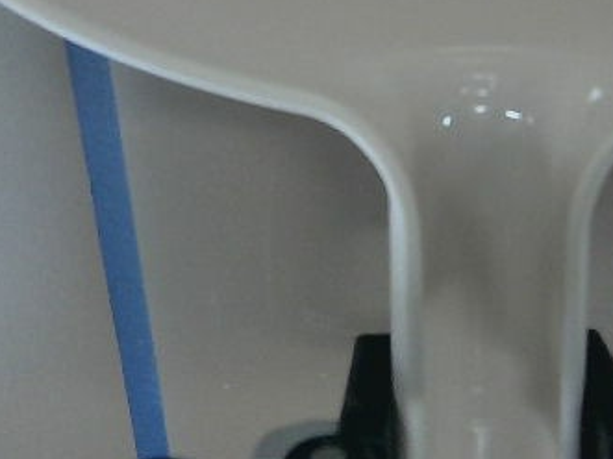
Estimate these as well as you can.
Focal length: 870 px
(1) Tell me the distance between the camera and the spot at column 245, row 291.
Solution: About 0.235 metres.
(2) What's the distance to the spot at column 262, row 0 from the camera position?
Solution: About 0.166 metres.
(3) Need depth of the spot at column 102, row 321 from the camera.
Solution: About 0.246 metres.
